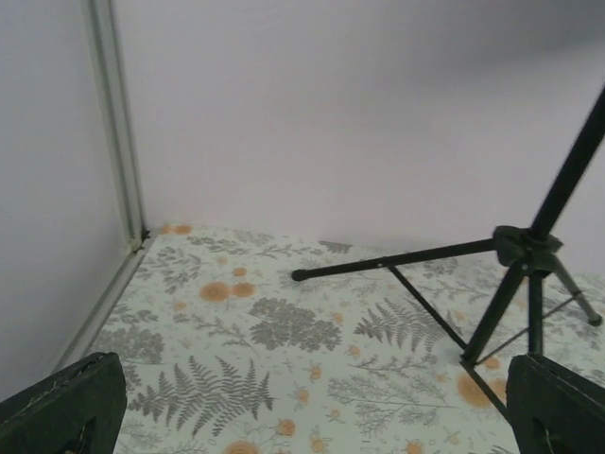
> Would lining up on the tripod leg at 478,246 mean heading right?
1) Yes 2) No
1) Yes
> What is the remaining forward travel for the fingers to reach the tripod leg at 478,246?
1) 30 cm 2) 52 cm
1) 30 cm
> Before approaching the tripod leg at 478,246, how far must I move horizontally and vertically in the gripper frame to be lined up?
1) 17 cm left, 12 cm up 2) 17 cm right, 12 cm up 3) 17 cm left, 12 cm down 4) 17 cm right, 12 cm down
4) 17 cm right, 12 cm down
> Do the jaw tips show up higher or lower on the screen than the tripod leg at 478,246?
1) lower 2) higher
1) lower
